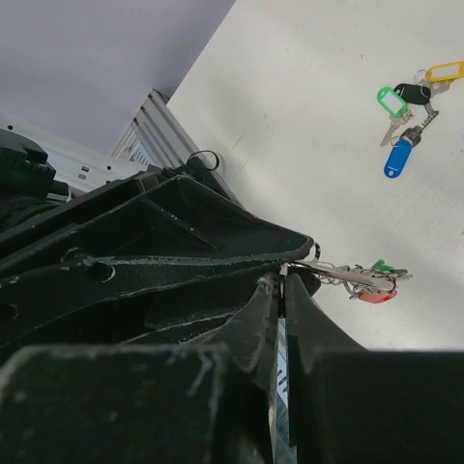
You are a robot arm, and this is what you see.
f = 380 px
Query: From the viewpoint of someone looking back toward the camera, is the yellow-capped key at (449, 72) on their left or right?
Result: left
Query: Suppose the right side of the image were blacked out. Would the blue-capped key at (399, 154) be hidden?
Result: yes
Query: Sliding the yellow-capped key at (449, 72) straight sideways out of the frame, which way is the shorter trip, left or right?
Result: right
